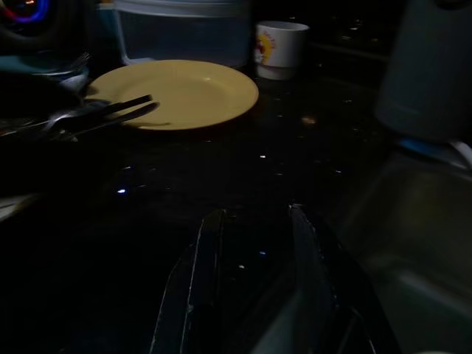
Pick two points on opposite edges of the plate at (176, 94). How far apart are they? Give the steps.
True size ≈ 19.7 cm
Edge pixels: (103, 99), (257, 89)
Apparent size = √((257 − 103)² + (99 − 89)²) = 154 px
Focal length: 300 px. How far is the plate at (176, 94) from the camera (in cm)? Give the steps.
Distance = focal length × true size / apparent size = 300 × 19.7 / 154 = 38.4 cm
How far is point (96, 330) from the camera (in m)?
0.148
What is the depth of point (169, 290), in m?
0.071
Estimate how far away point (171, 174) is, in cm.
26.2
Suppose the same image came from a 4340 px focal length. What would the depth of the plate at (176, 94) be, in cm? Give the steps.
Distance = focal length × true size / apparent size = 4340 × 19.7 / 154 = 555.2 cm
